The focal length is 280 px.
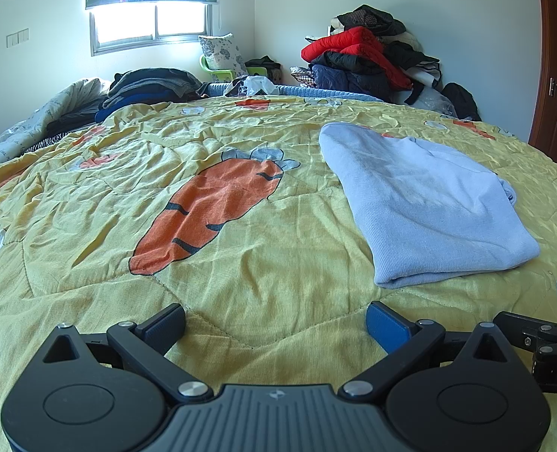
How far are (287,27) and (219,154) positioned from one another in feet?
8.493

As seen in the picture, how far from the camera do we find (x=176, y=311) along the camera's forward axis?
12.8 centimetres

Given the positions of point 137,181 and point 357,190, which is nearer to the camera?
point 357,190

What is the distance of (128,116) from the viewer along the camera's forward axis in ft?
1.814

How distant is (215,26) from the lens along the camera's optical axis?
207.8 cm

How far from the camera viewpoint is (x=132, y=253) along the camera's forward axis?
7.23 inches

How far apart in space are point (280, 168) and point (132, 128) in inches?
14.52

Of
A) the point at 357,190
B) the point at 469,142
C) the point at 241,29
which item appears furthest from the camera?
the point at 241,29

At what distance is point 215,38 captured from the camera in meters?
1.838

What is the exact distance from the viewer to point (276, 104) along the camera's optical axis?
64.4cm

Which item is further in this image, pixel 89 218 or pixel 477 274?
pixel 89 218

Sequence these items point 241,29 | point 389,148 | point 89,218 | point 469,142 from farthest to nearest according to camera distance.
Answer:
point 241,29, point 469,142, point 389,148, point 89,218

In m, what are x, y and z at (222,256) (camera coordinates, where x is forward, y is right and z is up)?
(0.185, -0.037, -0.020)

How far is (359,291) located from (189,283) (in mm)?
103

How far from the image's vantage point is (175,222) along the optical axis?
0.216 m

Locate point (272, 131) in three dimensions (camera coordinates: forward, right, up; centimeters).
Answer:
(42.1, -0.9, 14.7)

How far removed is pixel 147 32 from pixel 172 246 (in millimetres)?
2371

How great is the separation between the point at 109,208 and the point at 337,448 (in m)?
0.271

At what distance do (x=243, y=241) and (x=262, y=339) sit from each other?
0.079 meters

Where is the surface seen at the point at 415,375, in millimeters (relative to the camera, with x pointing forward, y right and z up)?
(58, 35, -38)

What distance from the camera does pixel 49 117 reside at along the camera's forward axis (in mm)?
704

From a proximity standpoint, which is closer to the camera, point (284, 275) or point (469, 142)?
point (284, 275)

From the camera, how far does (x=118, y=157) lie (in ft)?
1.159
